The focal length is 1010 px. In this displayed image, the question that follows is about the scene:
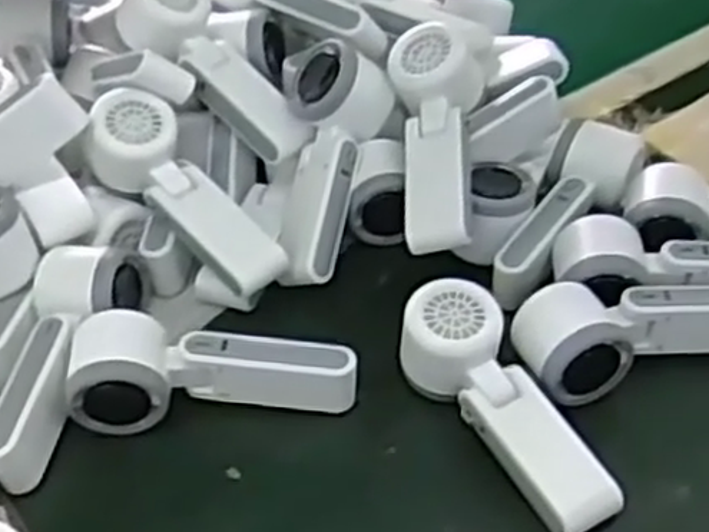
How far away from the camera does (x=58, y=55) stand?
77.4cm

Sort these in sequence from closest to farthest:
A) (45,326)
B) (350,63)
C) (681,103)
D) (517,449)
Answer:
1. (517,449)
2. (45,326)
3. (350,63)
4. (681,103)

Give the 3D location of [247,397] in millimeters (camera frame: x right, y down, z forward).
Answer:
(-63, 78, 596)

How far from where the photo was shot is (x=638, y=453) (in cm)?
57.0

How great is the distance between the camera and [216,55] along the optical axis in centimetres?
71.0

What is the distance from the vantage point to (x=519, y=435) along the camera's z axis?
1.798 ft

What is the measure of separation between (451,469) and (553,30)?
711 millimetres

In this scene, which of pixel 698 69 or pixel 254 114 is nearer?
pixel 254 114

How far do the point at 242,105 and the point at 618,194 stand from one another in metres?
0.264

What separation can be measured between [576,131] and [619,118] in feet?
0.374

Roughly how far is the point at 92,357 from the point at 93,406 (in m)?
0.030

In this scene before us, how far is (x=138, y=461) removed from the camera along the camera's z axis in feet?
1.952

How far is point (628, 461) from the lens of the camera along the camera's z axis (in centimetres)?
56.9

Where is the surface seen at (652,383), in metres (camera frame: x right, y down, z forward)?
(0.182, 0.072, 0.610)

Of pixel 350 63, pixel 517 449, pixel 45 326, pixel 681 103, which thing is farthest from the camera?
pixel 681 103

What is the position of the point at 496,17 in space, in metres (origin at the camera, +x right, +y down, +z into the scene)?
(0.119, -0.206, 0.851)

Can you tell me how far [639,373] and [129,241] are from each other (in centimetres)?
34.3

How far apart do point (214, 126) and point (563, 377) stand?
0.314 meters

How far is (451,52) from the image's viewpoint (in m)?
0.676

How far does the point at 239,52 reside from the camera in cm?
72.5

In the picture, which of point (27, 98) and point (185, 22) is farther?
point (185, 22)

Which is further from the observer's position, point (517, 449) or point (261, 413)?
point (261, 413)

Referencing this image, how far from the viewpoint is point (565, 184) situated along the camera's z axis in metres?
0.688
